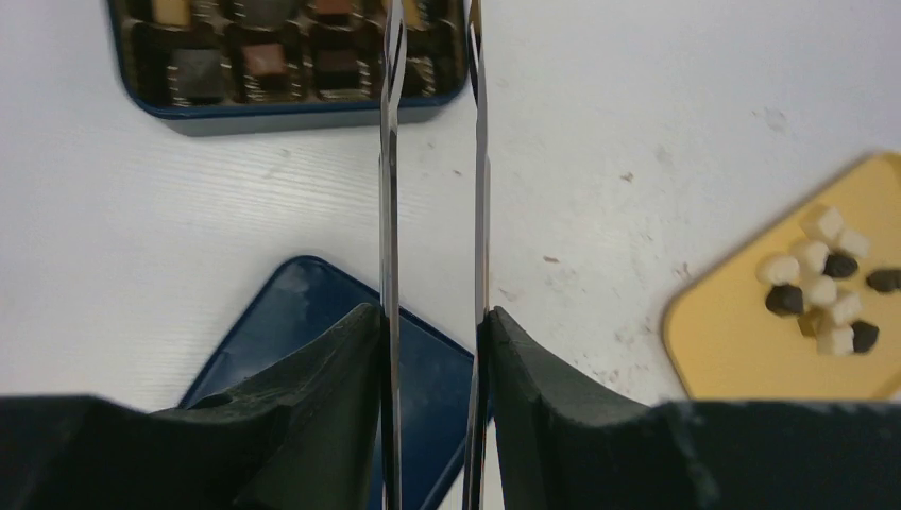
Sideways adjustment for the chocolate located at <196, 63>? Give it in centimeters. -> Approximately 13.9 cm to the left.
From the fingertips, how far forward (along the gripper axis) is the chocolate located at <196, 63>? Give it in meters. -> The chocolate located at <196, 63> is 0.166 m ahead.
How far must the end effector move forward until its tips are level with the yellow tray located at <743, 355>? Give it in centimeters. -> 11.3 cm.
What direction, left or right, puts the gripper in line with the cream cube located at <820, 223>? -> Looks like right.
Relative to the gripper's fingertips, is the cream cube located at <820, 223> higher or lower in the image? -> In the image, the cream cube located at <820, 223> appears higher than the gripper's fingertips.
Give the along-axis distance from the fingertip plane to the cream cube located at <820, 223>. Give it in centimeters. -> Estimated 20.2 cm.
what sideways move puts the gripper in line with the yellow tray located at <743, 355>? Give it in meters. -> That's 0.267 m to the right.
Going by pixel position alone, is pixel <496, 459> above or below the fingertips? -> In the picture, pixel <496, 459> is below the fingertips.
